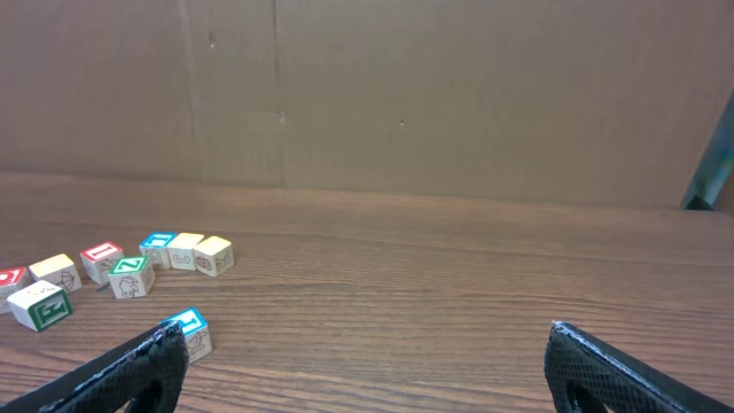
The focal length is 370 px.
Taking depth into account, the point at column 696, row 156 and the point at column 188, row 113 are 0.805 m apart.
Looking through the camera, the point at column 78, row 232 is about 0.490 m away.
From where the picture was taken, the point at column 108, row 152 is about 0.646 m away.
